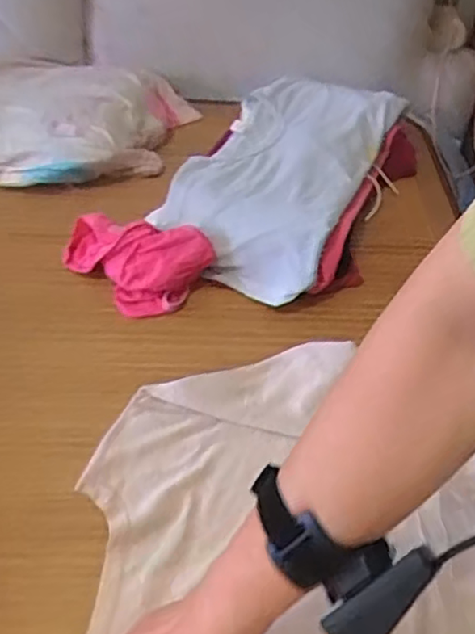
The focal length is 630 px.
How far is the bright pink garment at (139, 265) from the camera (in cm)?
77.8
